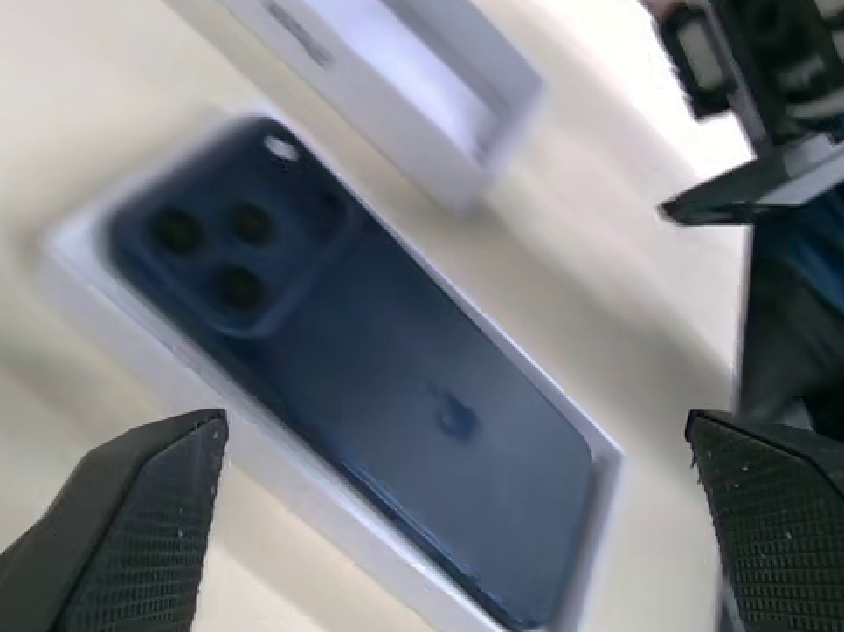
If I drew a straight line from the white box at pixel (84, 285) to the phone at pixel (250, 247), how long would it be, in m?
0.041 m
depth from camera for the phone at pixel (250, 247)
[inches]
6.9 in
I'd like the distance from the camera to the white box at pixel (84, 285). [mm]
153 mm
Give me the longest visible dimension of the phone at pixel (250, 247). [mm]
154 mm
